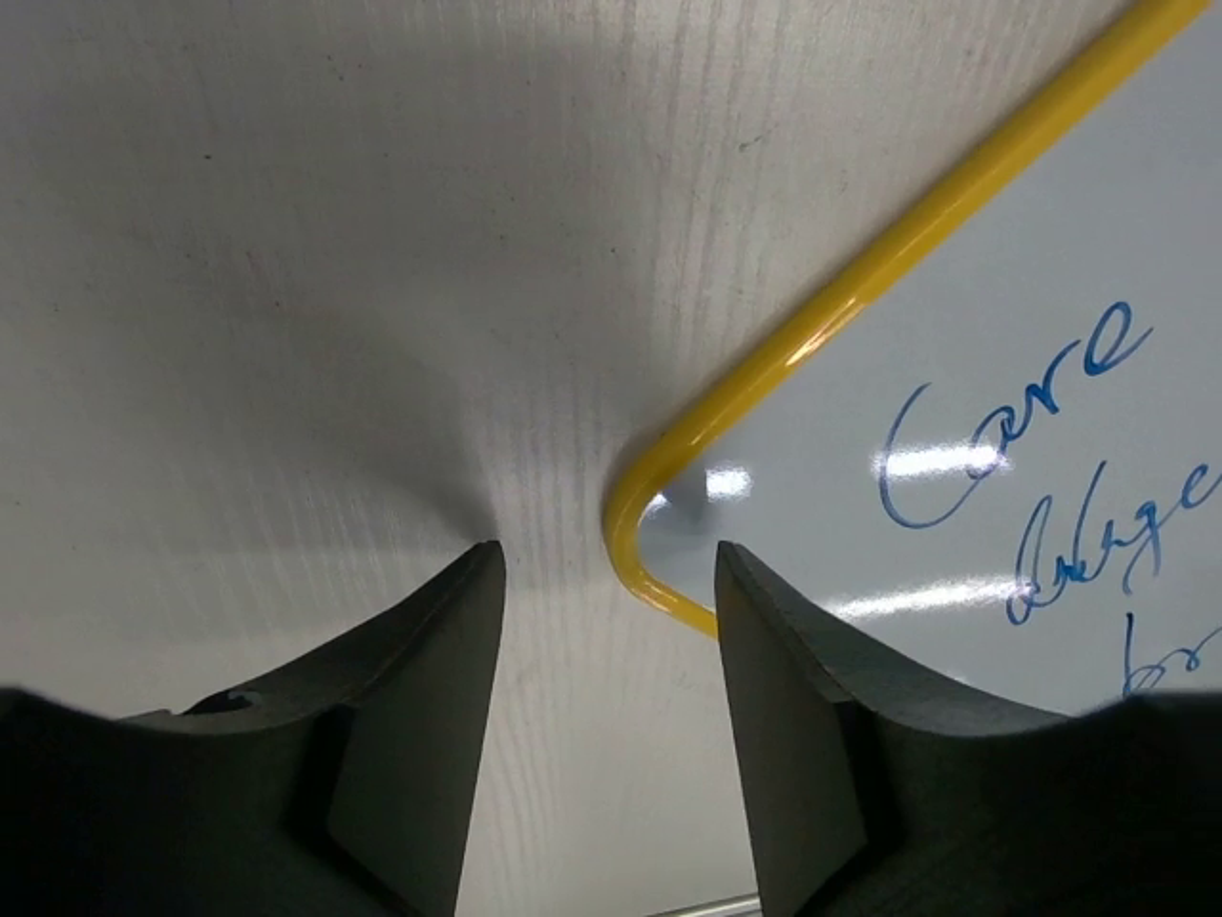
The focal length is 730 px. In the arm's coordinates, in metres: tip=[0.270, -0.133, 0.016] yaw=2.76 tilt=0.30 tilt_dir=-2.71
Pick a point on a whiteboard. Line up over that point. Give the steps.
Whiteboard: pixel (993, 383)
Where the gripper would land: (582, 542)
Gap right in the picture ~ 0.087 m
Gap up in the picture ~ 0.032 m
Picture right, in the arm's axes = (cos(yaw), sin(yaw)) = (cos(2.76), sin(2.76)) = (-0.928, 0.372)
Picture up, in the arm's axes = (-sin(yaw), cos(yaw)) = (-0.372, -0.928)
Move = gap right * picture right + gap up * picture up = 0.087 * (-0.928, 0.372) + 0.032 * (-0.372, -0.928) = (-0.093, 0.003) m
Goal = tip + move = (0.270, -0.133) + (-0.093, 0.003) = (0.177, -0.130) m
Length of the move = sqrt((-0.093)**2 + 0.003**2) = 0.093 m
Lined up before the move (within 0.02 m)? 0.093 >= 0.02, so no
